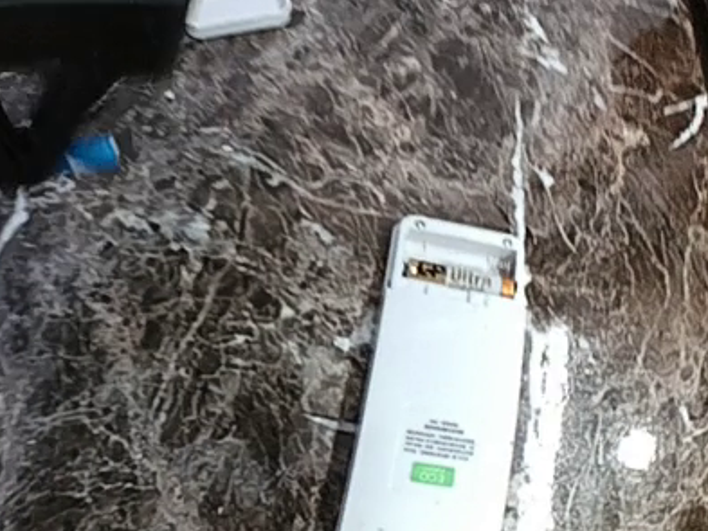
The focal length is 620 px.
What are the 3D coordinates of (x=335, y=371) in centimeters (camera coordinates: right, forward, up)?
(-0.6, 22.9, -4.0)

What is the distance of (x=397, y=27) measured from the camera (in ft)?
1.02

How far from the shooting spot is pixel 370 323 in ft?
0.78

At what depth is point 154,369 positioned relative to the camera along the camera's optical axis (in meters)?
0.22

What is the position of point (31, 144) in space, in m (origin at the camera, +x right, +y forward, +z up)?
(-0.099, 0.171, 0.039)

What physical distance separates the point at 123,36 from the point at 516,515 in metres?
0.20

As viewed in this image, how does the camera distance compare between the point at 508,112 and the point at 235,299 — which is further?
the point at 508,112

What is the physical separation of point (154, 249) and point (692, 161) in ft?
0.88

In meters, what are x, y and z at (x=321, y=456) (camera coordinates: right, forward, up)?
(-0.011, 0.215, -0.068)

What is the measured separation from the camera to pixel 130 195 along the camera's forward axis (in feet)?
0.83

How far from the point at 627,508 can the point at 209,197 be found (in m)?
0.21

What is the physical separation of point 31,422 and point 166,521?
6.6 centimetres

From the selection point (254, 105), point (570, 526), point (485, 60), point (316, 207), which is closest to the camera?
point (570, 526)

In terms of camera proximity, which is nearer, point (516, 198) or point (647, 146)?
point (516, 198)

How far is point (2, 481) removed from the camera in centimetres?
19.7

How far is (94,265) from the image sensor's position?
0.782 feet

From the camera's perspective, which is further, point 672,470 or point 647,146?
point 647,146

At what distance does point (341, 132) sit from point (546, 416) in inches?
5.94

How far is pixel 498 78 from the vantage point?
300 millimetres

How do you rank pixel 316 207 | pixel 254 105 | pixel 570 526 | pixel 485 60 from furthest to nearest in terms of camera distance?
pixel 485 60
pixel 254 105
pixel 316 207
pixel 570 526

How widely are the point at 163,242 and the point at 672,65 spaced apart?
29.8 cm

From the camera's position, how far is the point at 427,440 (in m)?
0.20

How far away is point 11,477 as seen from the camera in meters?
0.20
